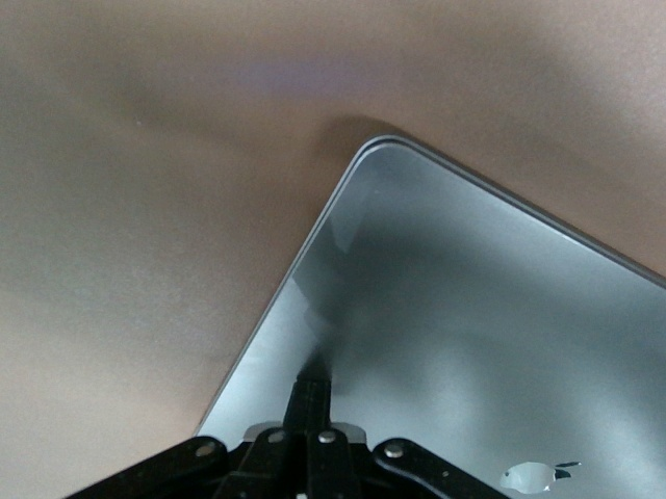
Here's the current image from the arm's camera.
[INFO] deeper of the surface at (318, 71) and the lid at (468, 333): lid at (468, 333)
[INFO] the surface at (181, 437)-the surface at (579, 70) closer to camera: surface at (579, 70)
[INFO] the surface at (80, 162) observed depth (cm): 12.1
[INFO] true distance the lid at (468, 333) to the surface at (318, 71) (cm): 10.4
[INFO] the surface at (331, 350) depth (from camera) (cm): 15.9
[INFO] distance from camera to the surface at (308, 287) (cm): 14.1
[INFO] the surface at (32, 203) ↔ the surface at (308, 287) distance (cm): 9.4
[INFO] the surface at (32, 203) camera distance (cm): 13.0
